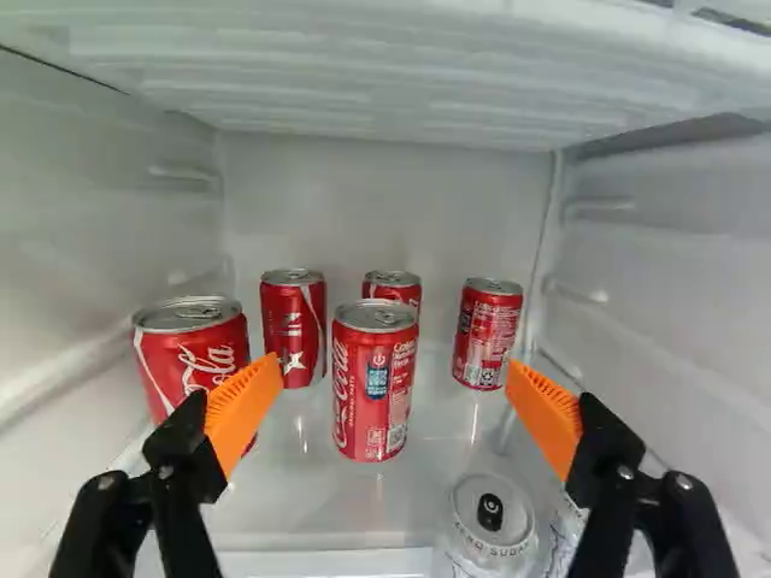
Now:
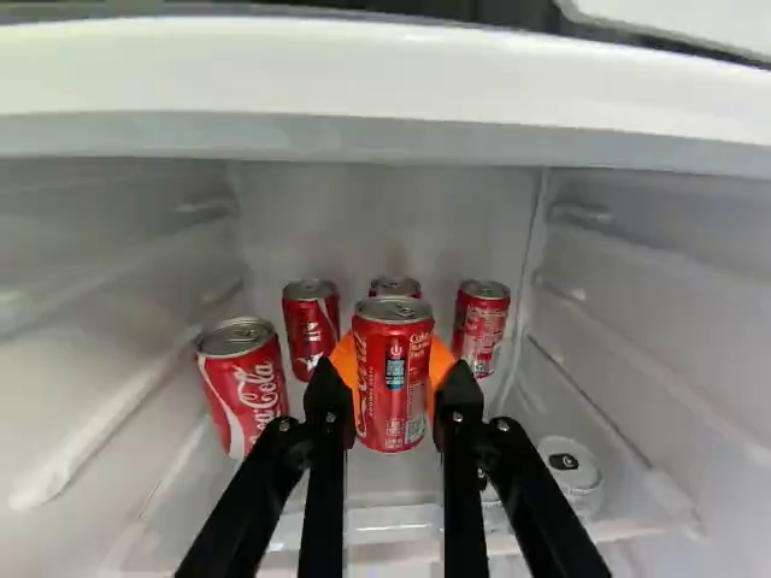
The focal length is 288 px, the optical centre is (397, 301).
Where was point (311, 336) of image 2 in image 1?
[291, 330]
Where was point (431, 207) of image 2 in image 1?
[435, 199]
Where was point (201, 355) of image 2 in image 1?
[139, 329]
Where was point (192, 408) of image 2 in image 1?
[137, 407]
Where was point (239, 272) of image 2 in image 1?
[216, 259]
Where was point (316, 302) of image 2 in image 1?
[299, 289]
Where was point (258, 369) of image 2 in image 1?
[212, 353]
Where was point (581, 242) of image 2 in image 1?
[600, 238]
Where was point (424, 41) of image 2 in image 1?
out of view
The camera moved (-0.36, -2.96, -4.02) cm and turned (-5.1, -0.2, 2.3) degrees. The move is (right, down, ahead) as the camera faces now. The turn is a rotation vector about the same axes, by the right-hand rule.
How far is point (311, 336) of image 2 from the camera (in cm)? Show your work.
In image 1: (291, 330)
Lens distortion: small
Corrected for the turn = (291, 330) rotated by (5.1, 0.2, -2.3) degrees = (293, 308)
Parallax in y = 308 - 336 = -28 px
Pixels from centre = 308 - 301 = 7 px
Depth = (focal length * move down - pixels from centre * move ahead) / parallax = (288 * (-2.96) - 7 * (-4.02)) / (-28) = (-852.48 - (-28.14)) / (-28) = -824.34 / (-28) = 29.4 cm
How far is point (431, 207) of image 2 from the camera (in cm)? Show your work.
In image 1: (435, 199)
Lens distortion: small
Corrected for the turn = (435, 199) rotated by (5.1, 0.2, -2.3) degrees = (433, 168)
Parallax in y = 168 - 207 = -39 px
Pixels from centre = 168 - 301 = -133 px
Depth = (focal length * move down - pixels from centre * move ahead) / parallax = (288 * (-2.96) - (-133) * (-4.02)) / (-39) = (-852.48 - 534.66) / (-39) = -1387.14 / (-39) = 35.6 cm
